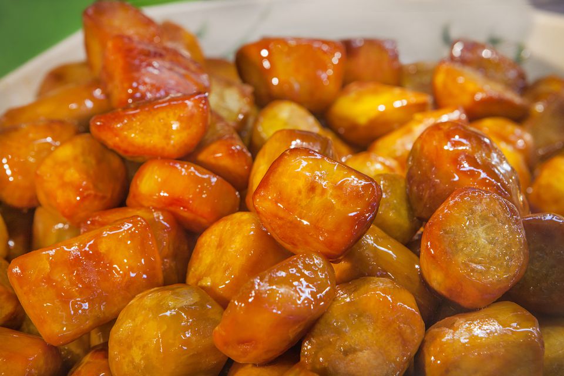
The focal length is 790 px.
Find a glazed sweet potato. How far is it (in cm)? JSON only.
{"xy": [86, 279], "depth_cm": 29.8}
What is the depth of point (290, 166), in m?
0.295
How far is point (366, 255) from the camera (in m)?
0.304
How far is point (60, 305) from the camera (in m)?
0.295
